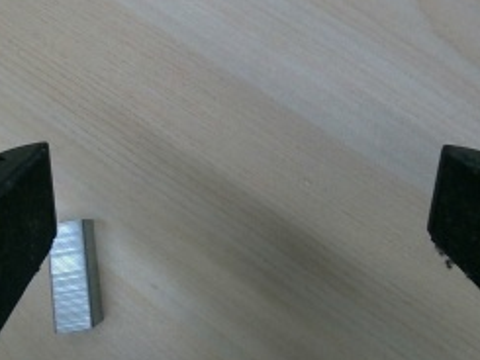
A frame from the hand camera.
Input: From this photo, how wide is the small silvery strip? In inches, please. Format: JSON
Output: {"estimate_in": 0.5}
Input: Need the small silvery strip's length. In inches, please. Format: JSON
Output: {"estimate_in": 1.3}
